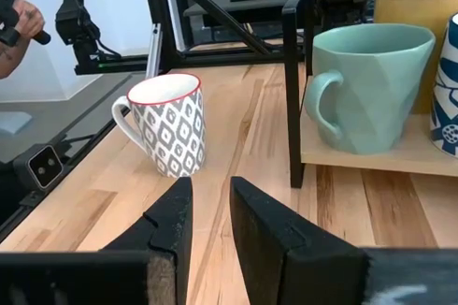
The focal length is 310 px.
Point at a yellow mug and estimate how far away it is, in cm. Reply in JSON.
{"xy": [419, 2], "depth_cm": 24.6}
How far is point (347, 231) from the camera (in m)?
0.27
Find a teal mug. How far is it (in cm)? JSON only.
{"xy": [369, 56], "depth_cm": 22.1}
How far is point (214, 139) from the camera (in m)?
0.43
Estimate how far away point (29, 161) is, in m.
0.36
